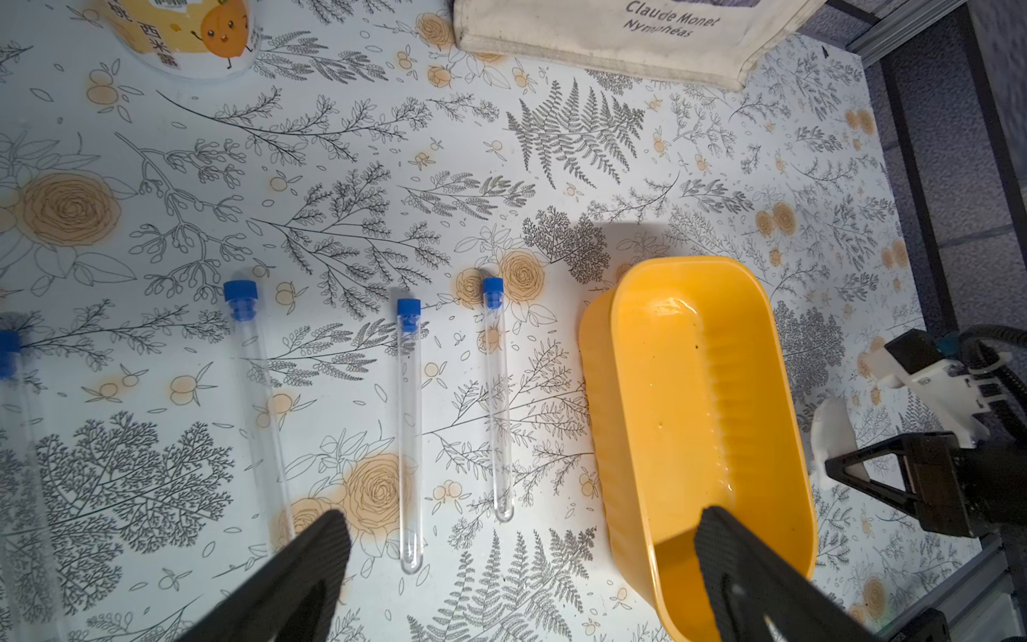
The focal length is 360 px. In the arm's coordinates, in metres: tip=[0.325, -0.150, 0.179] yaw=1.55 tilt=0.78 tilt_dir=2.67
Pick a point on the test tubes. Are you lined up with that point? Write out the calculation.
Test tubes: pixel (409, 434)
Where the gripper would land if it went straight down: (424, 452)
Error right in the image ~ -0.010 m
Error up in the image ~ 0.011 m
Image right, in the arm's axes = (cos(yaw), sin(yaw)) = (cos(1.55), sin(1.55)) = (0.021, 1.000)
Image up, in the arm's axes = (-sin(yaw), cos(yaw)) = (-1.000, 0.021)
Move = error right * image right + error up * image up = -0.010 * (0.021, 1.000) + 0.011 * (-1.000, 0.021) = (-0.011, -0.010) m
Goal = tip + move = (0.325, -0.150) + (-0.011, -0.010) = (0.314, -0.160) m
Length of the move = sqrt((-0.011)**2 + (-0.010)**2) = 0.015 m
Lined up (within 0.02 m)? 0.015 < 0.02, so yes
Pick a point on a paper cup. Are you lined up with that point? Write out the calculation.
Paper cup: pixel (184, 33)
Where the gripper would land if it went straight down: (424, 452)
Error right in the image ~ -0.143 m
Error up in the image ~ 0.212 m
Image right, in the arm's axes = (cos(yaw), sin(yaw)) = (cos(1.55), sin(1.55)) = (0.021, 1.000)
Image up, in the arm's axes = (-sin(yaw), cos(yaw)) = (-1.000, 0.021)
Move = error right * image right + error up * image up = -0.143 * (0.021, 1.000) + 0.212 * (-1.000, 0.021) = (-0.215, -0.139) m
Goal = tip + move = (0.325, -0.150) + (-0.215, -0.139) = (0.110, -0.289) m
Length of the move = sqrt((-0.215)**2 + (-0.139)**2) = 0.256 m
Lined up (within 0.02 m)? 0.256 >= 0.02, so no
